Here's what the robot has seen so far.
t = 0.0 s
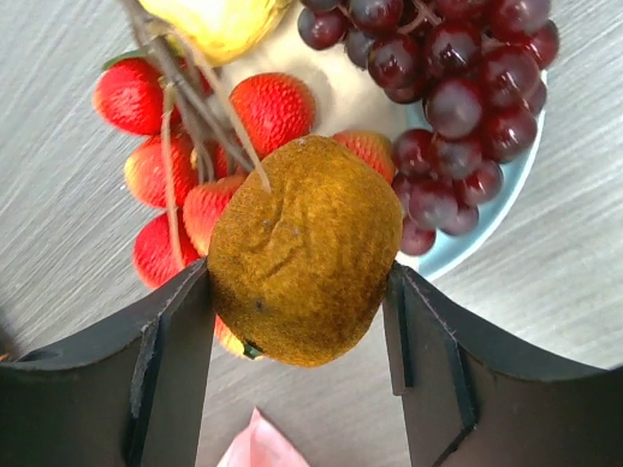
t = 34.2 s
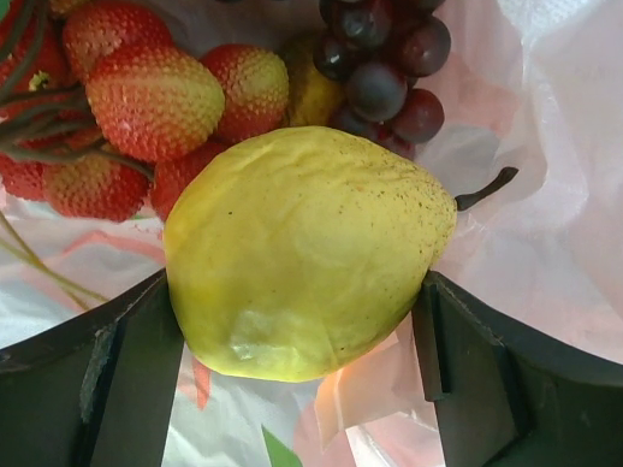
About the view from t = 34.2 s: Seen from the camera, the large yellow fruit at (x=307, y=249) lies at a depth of 0.110 metres.
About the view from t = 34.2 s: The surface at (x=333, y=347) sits 0.115 metres from the camera.
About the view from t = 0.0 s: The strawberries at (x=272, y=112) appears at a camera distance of 0.201 metres.
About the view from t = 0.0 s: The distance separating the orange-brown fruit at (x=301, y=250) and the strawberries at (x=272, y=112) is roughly 0.096 metres.
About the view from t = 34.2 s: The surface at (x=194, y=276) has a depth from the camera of 0.113 metres.
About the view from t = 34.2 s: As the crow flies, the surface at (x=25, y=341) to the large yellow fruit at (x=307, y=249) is 0.059 metres.
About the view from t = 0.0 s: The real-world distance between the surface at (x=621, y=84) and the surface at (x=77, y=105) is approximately 0.318 metres.
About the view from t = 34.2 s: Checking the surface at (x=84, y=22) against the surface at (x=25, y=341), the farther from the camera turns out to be the surface at (x=84, y=22).
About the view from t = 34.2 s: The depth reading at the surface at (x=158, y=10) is 0.185 metres.
